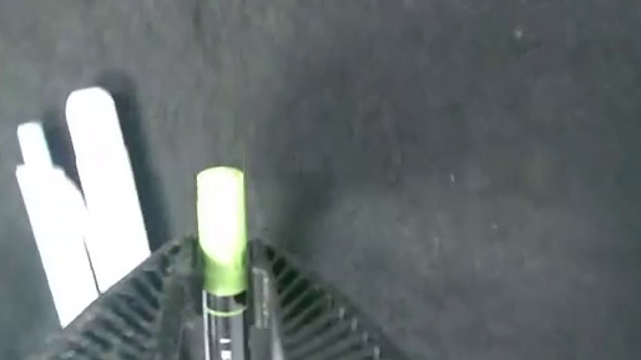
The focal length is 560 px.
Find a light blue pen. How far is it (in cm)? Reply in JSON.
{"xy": [51, 234], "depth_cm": 14.5}
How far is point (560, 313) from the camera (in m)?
0.154
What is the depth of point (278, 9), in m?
0.136
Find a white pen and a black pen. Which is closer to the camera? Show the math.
White pen: pixel (107, 203), depth ~ 14.0 cm
Black pen: pixel (222, 222), depth ~ 11.9 cm
Depths: 11.9 < 14.0
Closer to the camera: black pen
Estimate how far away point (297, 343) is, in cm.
9.6
